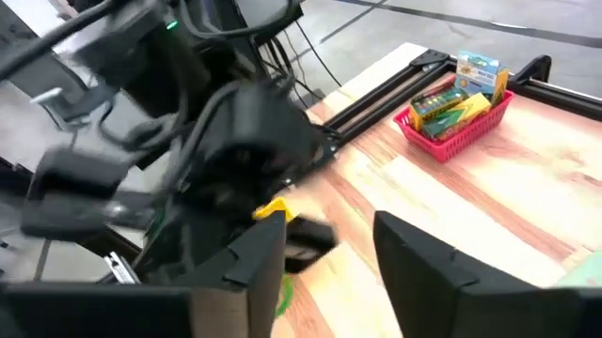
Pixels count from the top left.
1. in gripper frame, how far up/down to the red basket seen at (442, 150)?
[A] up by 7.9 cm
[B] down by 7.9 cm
B
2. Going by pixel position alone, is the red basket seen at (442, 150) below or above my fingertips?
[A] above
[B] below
A
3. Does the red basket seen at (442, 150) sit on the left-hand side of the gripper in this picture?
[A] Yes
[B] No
B
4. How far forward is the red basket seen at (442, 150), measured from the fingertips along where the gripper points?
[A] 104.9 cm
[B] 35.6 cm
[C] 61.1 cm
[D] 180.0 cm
B
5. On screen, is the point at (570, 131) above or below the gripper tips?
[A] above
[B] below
A
